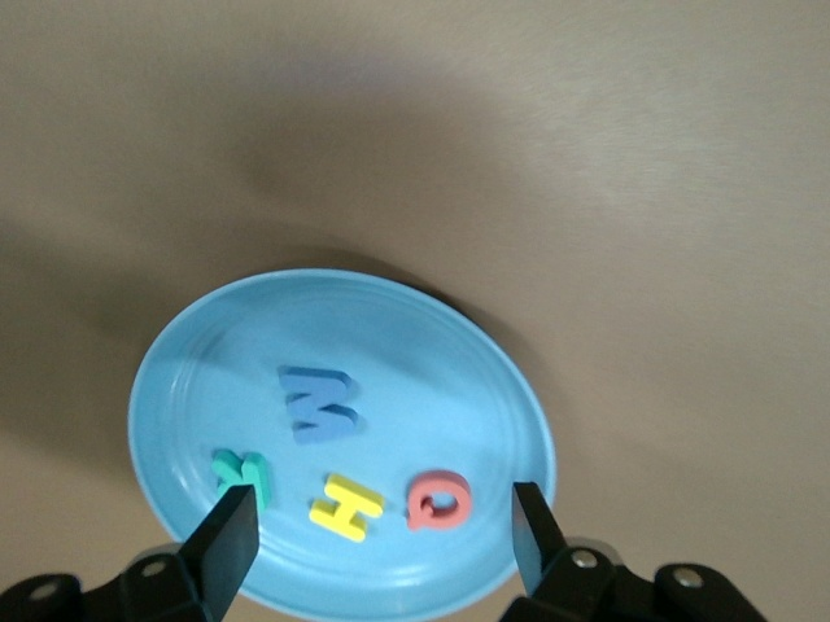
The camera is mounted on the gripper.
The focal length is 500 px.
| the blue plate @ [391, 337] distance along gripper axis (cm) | 6.3 |
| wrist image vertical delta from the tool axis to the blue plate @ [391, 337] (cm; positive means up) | 4.2 |
